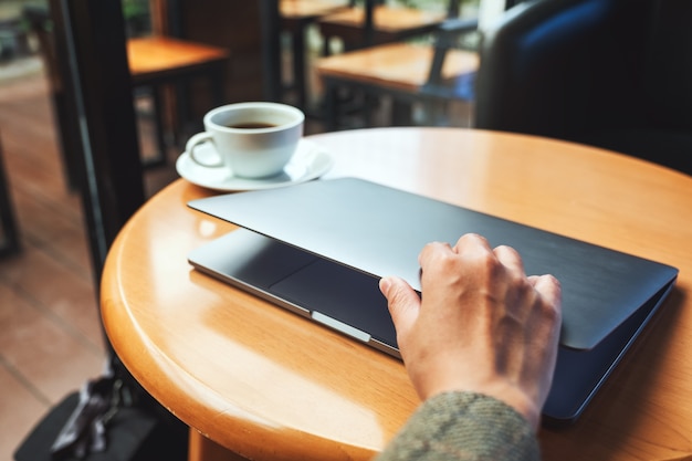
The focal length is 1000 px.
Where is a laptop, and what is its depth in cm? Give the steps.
Position in the image: (390, 234)
Edges: (191, 205), (649, 317)
Apparent size = √((649 - 191)² + (317 - 205)²) = 471 px
Physical size ≈ 33.8 cm
Distance = focal length · physical size / apparent size = 1000 · 33.8 / 471 = 71.8 cm
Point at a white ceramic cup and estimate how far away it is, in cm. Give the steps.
Position in the image: (250, 138)
Edges: (186, 146), (302, 131)
Apparent size = √((302 - 186)² + (146 - 131)²) = 117 px
Physical size ≈ 10.1 cm
Distance = focal length · physical size / apparent size = 1000 · 10.1 / 117 = 86.3 cm
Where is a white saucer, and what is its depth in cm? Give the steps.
Position in the image: (229, 182)
Edges: (178, 174), (331, 165)
Apparent size = √((331 - 178)² + (174 - 165)²) = 153 px
Physical size ≈ 13.7 cm
Distance = focal length · physical size / apparent size = 1000 · 13.7 / 153 = 89.5 cm
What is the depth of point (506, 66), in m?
1.253
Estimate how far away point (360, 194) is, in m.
0.787
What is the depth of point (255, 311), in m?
0.724
